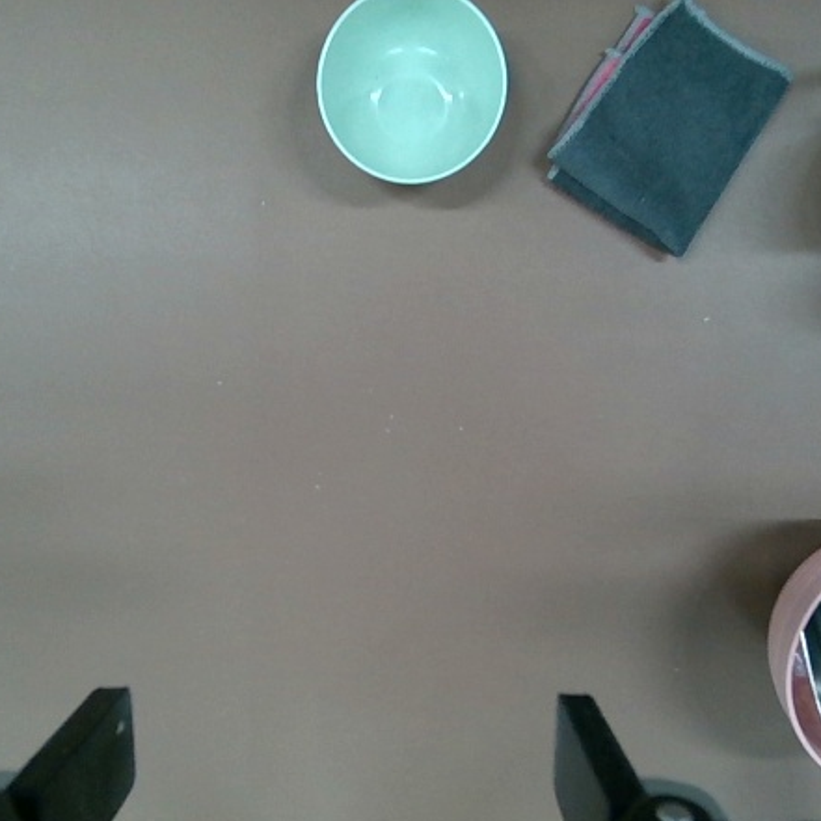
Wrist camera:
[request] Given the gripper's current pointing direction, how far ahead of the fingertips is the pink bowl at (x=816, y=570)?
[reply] 32 cm.
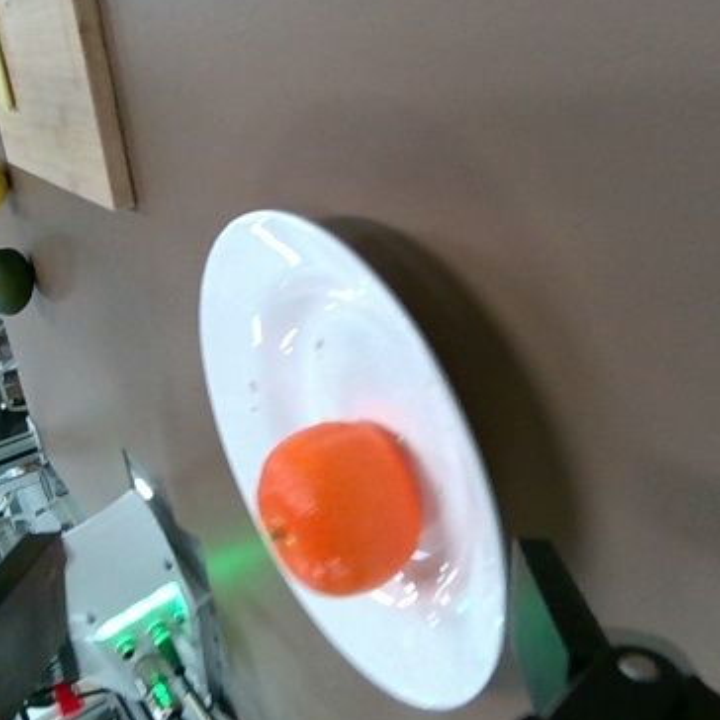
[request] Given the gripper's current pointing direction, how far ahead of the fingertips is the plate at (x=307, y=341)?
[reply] 22 cm.
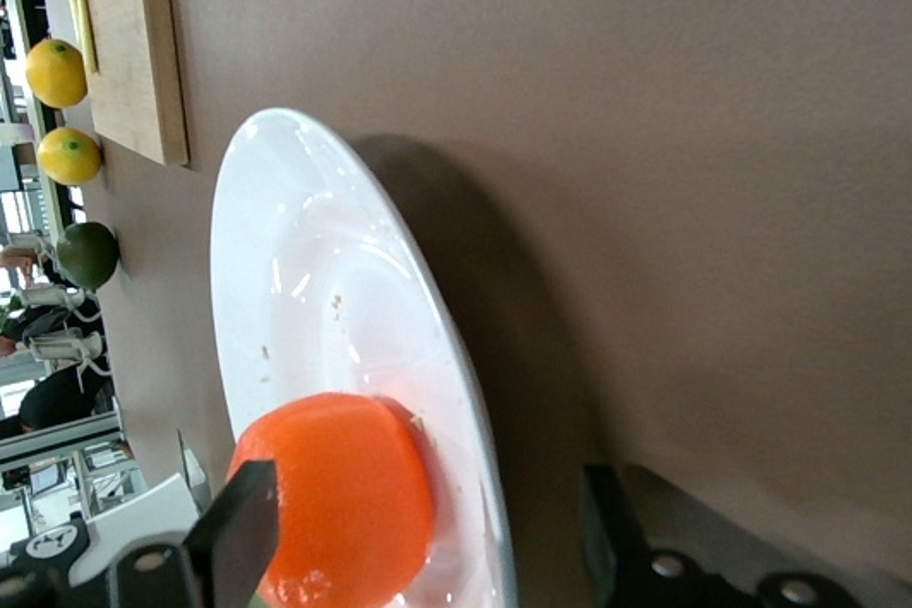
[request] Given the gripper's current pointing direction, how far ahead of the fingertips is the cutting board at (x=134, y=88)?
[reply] 33 cm.
